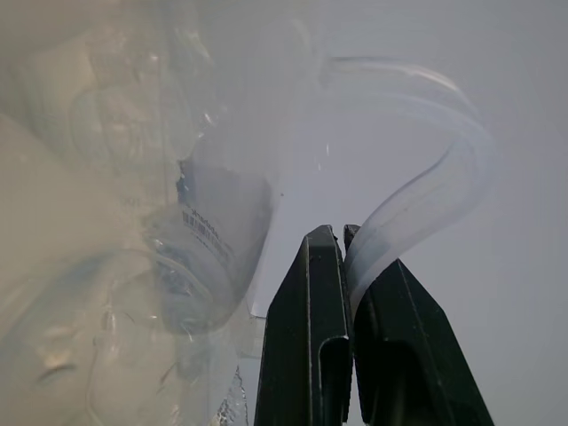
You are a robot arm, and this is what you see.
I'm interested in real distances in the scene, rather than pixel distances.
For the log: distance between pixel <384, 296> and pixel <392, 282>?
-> 0.005m
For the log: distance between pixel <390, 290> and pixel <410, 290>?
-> 0.005m
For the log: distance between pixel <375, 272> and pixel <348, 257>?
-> 0.008m
